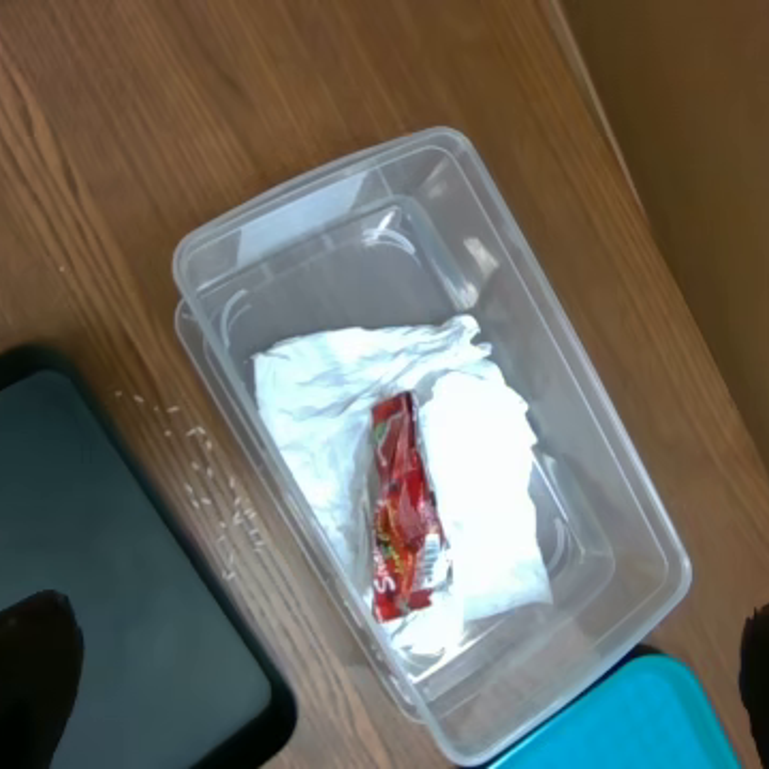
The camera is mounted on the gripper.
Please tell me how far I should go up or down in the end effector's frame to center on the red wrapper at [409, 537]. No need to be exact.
19 centimeters down
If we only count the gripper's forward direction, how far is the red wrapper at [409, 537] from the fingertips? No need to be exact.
26 centimeters
